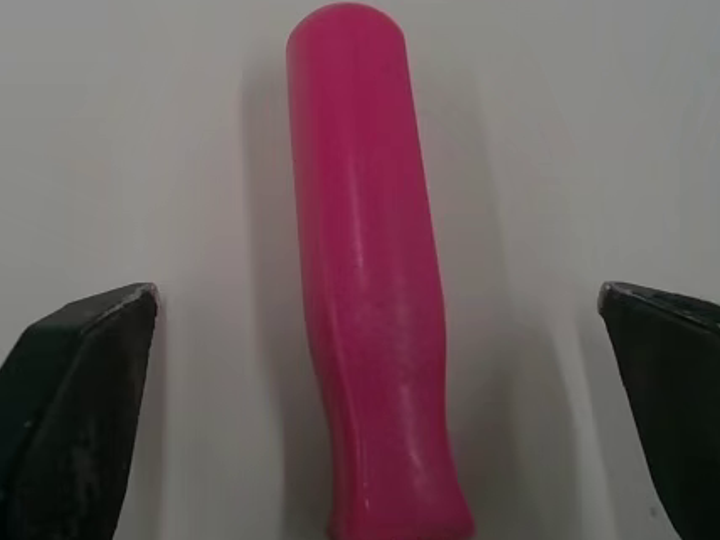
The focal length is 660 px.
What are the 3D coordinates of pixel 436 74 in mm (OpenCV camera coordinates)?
(15, -38, 129)

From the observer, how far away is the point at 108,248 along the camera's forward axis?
10.6cm

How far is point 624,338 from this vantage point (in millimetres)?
97

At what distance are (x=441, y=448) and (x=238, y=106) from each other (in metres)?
0.070

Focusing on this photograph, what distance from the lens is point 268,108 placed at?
120 mm

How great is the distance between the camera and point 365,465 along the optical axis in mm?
89

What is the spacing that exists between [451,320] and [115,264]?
0.056 m

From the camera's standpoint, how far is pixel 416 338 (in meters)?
0.093

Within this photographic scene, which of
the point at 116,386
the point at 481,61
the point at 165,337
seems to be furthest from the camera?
the point at 481,61

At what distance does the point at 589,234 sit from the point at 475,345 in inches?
1.22

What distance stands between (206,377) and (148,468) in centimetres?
1.5

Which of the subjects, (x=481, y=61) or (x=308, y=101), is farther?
(x=481, y=61)

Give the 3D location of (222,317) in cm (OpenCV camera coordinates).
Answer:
(-2.2, 0.8, 10.5)

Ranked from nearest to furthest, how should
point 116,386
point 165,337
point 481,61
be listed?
point 116,386, point 165,337, point 481,61

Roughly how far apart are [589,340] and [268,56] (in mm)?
77

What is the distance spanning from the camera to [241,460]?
0.322ft

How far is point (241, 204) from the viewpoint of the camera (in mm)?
113

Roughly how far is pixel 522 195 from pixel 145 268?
0.067m

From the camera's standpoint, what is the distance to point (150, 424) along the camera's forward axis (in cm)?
9.8

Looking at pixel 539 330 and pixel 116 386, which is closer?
pixel 116 386

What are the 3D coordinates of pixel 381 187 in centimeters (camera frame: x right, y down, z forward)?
(0.3, -1.2, 9.9)

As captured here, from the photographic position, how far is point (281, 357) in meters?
0.105

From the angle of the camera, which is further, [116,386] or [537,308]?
[537,308]
